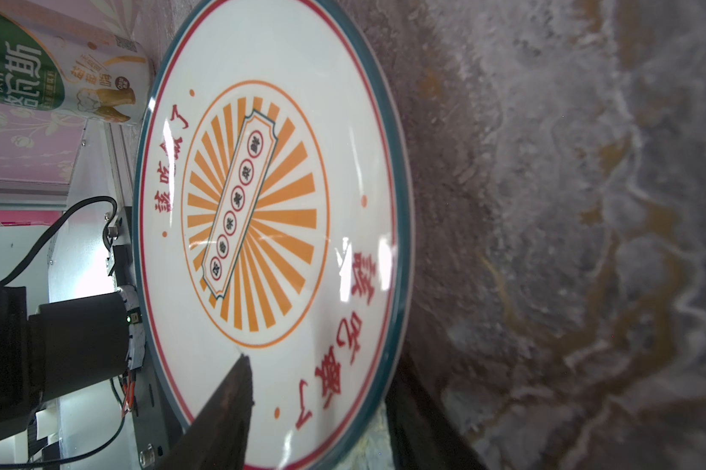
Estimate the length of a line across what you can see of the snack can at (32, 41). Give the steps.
Actual size ≈ 6.4 cm
Edge pixels: (12, 104), (44, 7)
Size in pixels = √((44 − 12)² + (104 − 7)²) = 102 px
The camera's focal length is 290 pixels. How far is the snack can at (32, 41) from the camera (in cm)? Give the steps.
Depth = focal length × actual size ÷ size in pixels = 290 × 6.4 ÷ 102 = 18.2 cm
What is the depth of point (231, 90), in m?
0.149
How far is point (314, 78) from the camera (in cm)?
10.2
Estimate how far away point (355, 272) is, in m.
0.094
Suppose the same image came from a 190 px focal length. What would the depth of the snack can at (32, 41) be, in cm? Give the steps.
Depth = focal length × actual size ÷ size in pixels = 190 × 6.4 ÷ 102 = 11.9 cm
